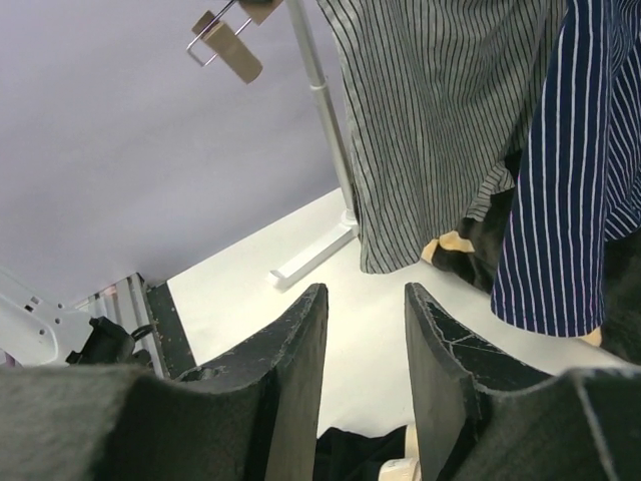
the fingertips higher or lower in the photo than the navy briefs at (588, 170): lower
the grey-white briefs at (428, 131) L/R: right
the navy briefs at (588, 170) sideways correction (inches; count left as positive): -4.5
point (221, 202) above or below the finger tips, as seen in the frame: above
